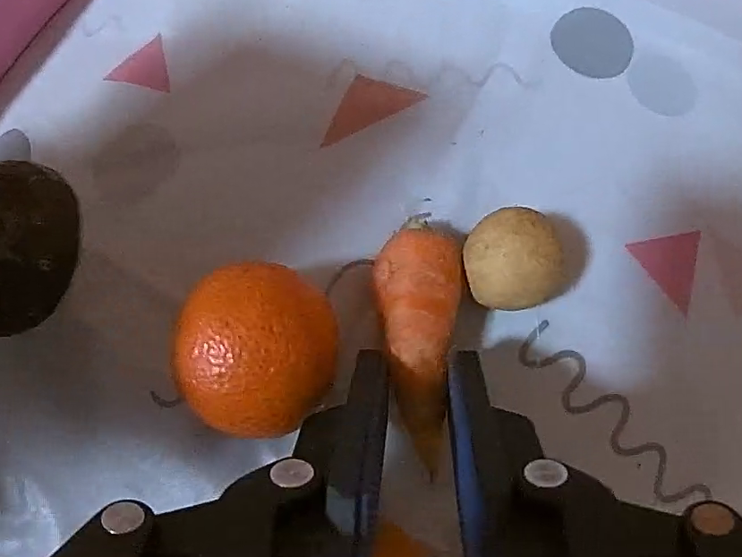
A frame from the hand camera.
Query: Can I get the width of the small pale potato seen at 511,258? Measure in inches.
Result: 1.0 in
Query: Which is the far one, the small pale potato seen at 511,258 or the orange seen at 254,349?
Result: The small pale potato
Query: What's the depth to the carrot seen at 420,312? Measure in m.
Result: 0.124 m
